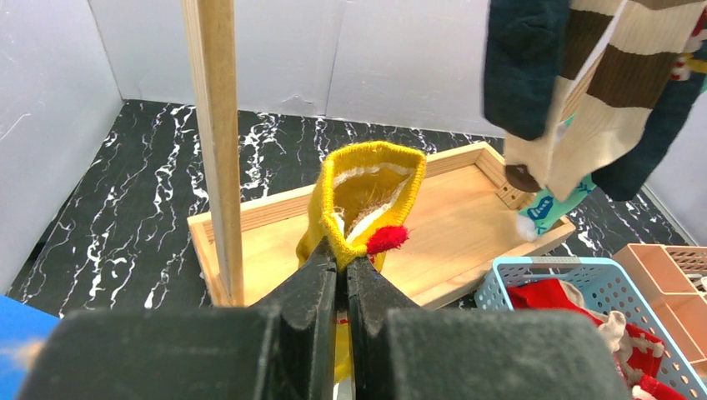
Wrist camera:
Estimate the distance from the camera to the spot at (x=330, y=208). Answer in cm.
12.0
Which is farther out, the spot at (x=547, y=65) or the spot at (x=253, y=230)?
spot at (x=253, y=230)
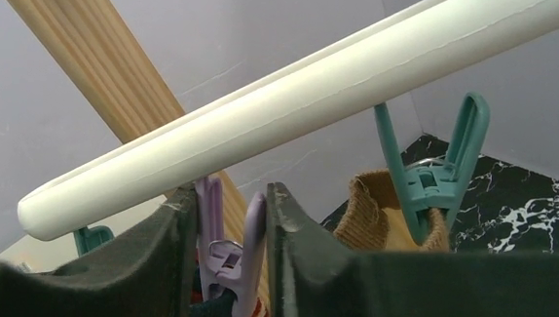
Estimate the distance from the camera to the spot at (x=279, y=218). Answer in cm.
10.5
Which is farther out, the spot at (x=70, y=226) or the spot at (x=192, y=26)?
spot at (x=192, y=26)
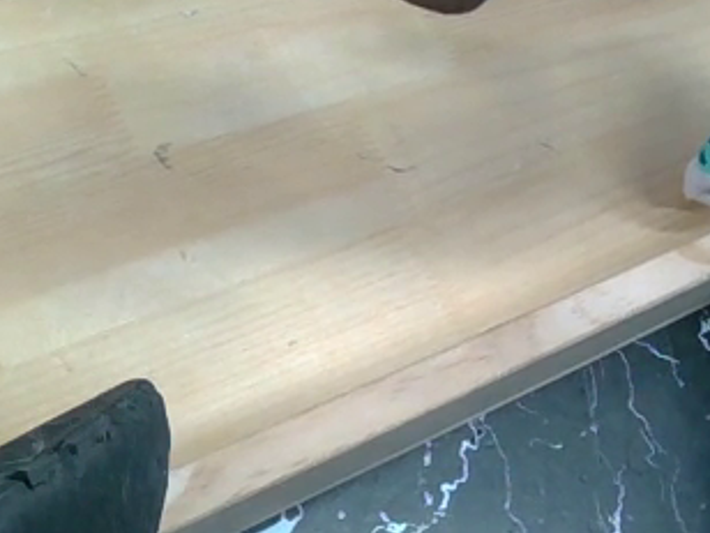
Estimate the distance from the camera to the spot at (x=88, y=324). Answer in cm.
34.5
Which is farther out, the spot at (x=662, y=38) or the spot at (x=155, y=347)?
spot at (x=662, y=38)
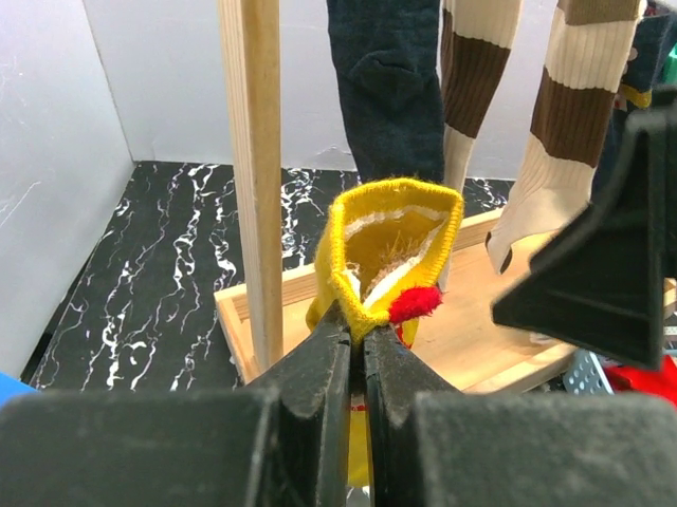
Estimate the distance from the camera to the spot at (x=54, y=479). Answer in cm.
3.1
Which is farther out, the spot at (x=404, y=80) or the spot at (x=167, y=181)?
spot at (x=167, y=181)
